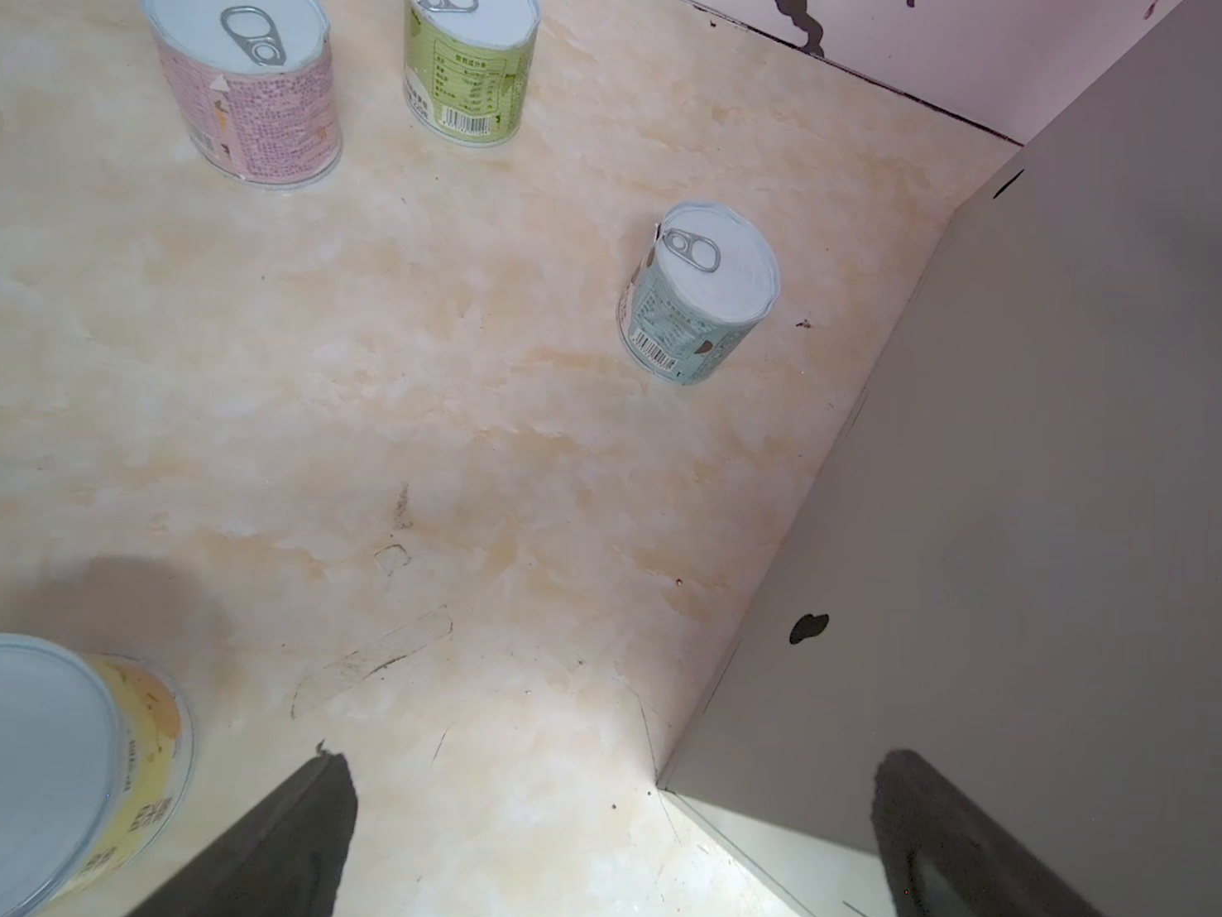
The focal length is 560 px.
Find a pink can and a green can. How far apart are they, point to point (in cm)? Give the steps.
Pink can: pixel (248, 67), depth ≈ 24.7 cm
Green can: pixel (469, 39), depth ≈ 29.7 cm
Offset in the image plane ≈ 9.9 cm
Depth offset = 29.7 - 24.7 = 5.0 cm
Distance = sqrt(offset in the image plane^2 + depth offset^2) = sqrt(9.9^2 + 5.0^2) = 11.1 cm
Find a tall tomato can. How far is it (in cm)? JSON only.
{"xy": [0, 753], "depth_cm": 15.0}
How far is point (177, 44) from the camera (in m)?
0.239
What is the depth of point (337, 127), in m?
0.306
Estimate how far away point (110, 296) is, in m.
0.253
